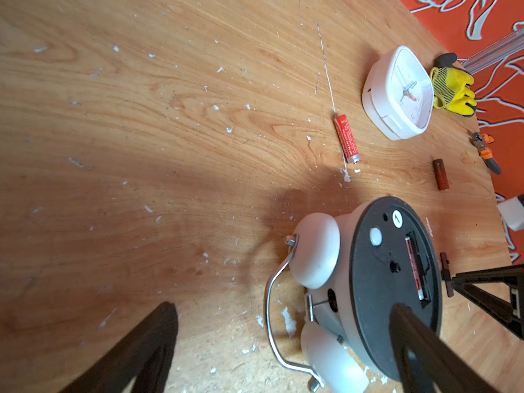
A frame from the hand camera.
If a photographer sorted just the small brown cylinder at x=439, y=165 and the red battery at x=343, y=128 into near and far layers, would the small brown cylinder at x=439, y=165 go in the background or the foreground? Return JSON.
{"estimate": "the background"}
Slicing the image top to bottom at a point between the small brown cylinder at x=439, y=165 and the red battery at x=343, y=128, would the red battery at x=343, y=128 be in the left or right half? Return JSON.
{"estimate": "left"}
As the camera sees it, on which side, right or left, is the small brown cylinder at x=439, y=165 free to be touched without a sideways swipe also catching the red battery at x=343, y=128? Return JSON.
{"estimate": "right"}
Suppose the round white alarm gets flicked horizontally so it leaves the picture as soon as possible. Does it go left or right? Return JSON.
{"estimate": "right"}
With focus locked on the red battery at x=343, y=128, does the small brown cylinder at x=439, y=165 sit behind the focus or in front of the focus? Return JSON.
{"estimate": "behind the focus"}
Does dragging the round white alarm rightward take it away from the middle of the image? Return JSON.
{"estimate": "yes"}
